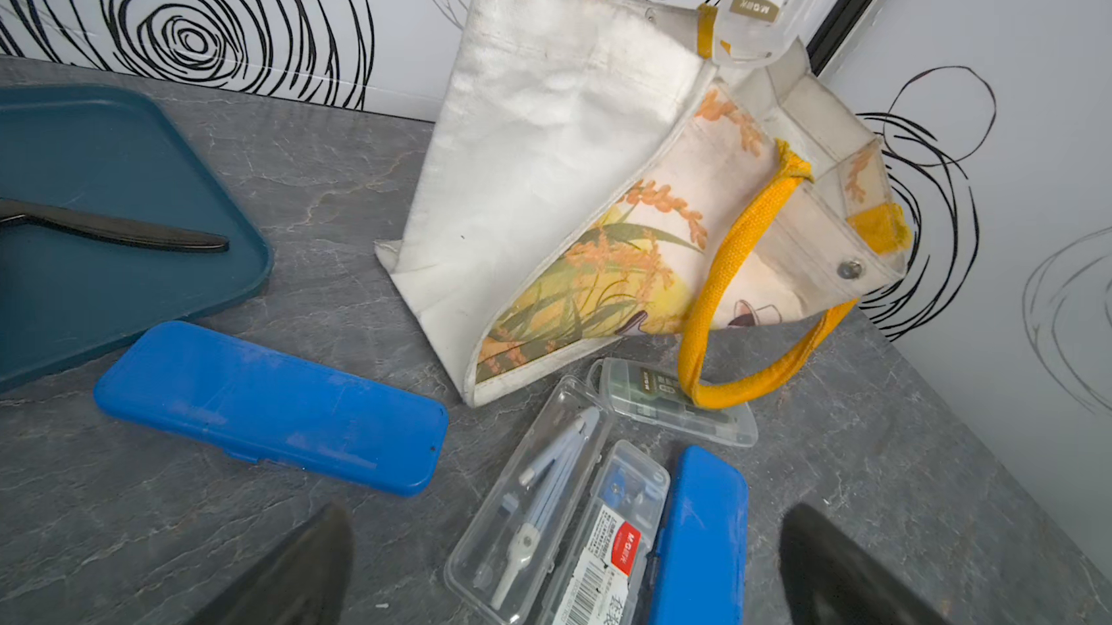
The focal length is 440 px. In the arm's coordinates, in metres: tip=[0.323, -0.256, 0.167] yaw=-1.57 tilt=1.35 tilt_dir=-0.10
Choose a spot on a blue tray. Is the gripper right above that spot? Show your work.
Blue tray: at (77, 142)
Going straight down, the gripper lands: below the picture
Offset right in the picture ≈ -0.293 m
Offset up in the picture ≈ 0.240 m
Picture right, in the arm's axes = (cos(yaw), sin(yaw)) = (cos(-1.57), sin(-1.57)) = (0.001, -1.000)
Picture up, in the arm's axes = (-sin(yaw), cos(yaw)) = (1.000, 0.001)
Move = offset right · picture right + offset up · picture up = -0.293 · (0.001, -1.000) + 0.240 · (1.000, 0.001) = (0.240, 0.293) m
New position = tip + move = (0.323, -0.256) + (0.240, 0.293) = (0.563, 0.037) m
Distance to move = √(0.240² + 0.293²) = 0.379 m
Lined up (within 0.02 m)? 0.379 ≥ 0.02, so no
